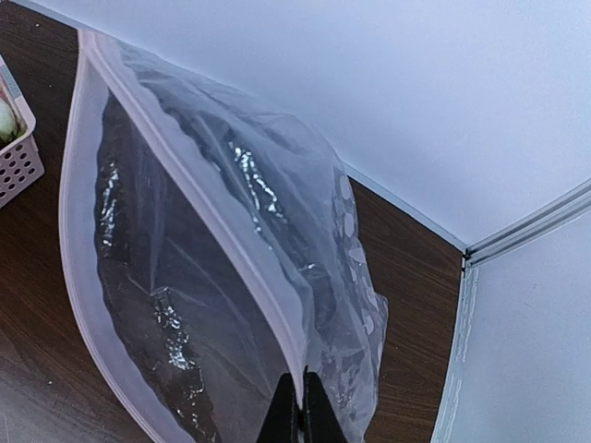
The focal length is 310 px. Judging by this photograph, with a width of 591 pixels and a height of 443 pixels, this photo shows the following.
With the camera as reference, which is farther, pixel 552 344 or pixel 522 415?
pixel 552 344

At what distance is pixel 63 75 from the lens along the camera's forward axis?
34.5 centimetres

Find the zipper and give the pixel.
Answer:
[205,203]

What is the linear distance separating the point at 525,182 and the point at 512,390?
1.000 feet

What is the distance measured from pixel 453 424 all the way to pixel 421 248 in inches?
11.18

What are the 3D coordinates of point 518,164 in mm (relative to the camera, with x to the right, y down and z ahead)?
(317, -80, 374)

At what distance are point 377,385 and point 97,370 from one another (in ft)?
1.02

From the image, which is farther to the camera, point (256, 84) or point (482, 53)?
point (256, 84)

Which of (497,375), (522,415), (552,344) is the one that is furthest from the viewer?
(497,375)

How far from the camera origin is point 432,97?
35.8 cm

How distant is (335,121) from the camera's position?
0.44 meters

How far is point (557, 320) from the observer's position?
0.31 meters

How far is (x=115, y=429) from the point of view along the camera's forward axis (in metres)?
0.22

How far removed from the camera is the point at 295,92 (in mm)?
421

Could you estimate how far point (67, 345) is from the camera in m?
0.23

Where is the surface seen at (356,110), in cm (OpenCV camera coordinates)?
(7.9, -15.1, 41.2)

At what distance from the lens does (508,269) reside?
1.465 ft

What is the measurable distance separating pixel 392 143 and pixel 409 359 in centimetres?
30.4
